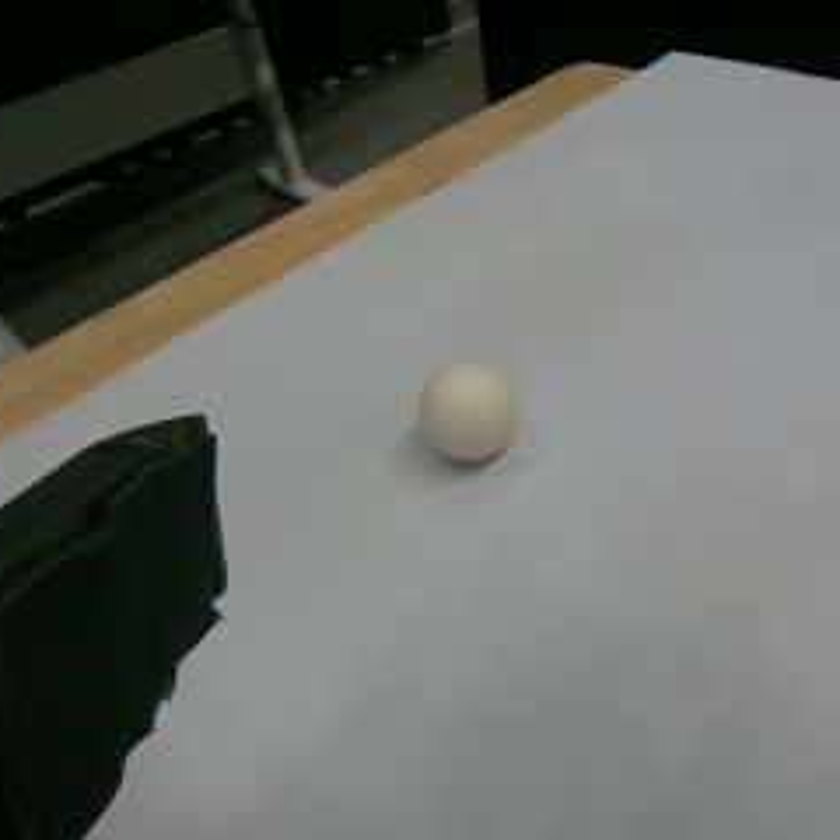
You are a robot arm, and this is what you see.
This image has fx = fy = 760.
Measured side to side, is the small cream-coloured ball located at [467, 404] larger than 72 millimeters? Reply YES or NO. NO
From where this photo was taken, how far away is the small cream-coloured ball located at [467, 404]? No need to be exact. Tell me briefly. Approximately 291 millimeters.
